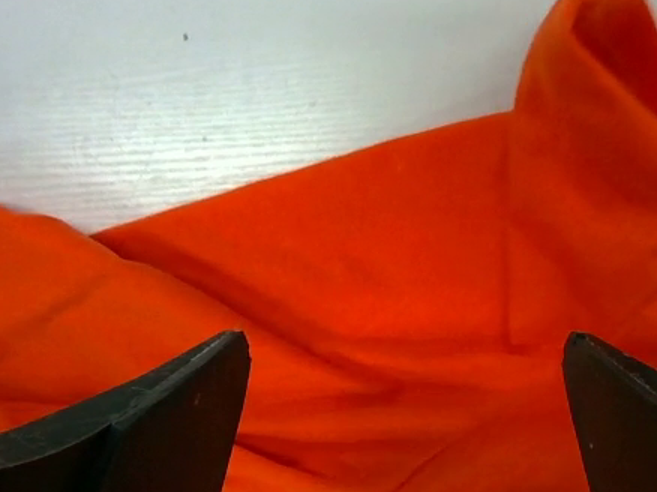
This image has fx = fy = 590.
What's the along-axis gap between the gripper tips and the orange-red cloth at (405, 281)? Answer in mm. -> 71 mm in the pointing direction.
